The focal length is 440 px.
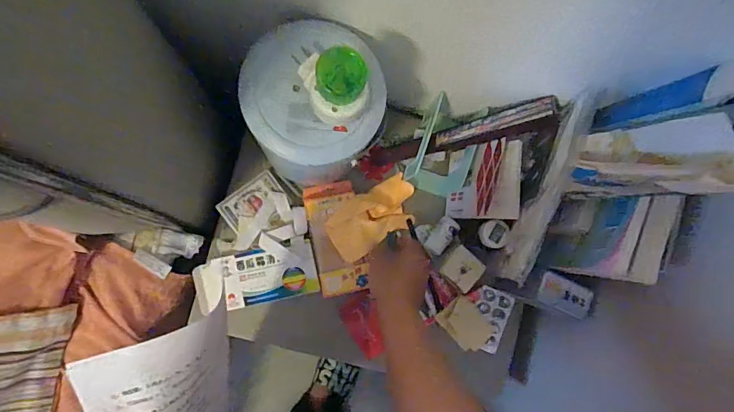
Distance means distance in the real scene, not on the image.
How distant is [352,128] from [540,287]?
0.321 m

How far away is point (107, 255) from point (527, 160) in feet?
1.750

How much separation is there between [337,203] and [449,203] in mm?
168

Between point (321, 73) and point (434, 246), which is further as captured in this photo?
point (434, 246)

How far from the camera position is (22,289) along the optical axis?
468mm

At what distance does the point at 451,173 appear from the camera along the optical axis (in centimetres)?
67.9

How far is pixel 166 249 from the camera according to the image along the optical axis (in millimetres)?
557

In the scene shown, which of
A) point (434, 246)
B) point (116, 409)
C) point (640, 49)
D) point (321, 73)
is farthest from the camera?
point (434, 246)

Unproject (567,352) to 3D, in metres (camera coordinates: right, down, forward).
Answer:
(0.282, 0.206, 0.610)

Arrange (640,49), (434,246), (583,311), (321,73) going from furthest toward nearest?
(434,246) > (583,311) > (640,49) > (321,73)

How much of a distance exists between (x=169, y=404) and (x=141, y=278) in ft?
0.876

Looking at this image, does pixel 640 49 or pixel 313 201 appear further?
pixel 313 201

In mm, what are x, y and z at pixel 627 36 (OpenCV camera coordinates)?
(296, -193, 500)

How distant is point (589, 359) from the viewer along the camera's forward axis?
22.51 inches

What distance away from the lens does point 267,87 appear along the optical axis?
450mm

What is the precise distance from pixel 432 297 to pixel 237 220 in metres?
0.306

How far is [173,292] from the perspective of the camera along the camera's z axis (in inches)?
22.96

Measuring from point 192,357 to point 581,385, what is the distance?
497 millimetres

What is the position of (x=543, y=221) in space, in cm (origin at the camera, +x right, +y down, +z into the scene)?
(22.4, 2.0, 55.5)

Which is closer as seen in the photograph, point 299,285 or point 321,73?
point 321,73

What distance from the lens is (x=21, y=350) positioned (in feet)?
1.583

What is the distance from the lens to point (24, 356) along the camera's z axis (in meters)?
0.490

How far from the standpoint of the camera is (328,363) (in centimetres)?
104.4
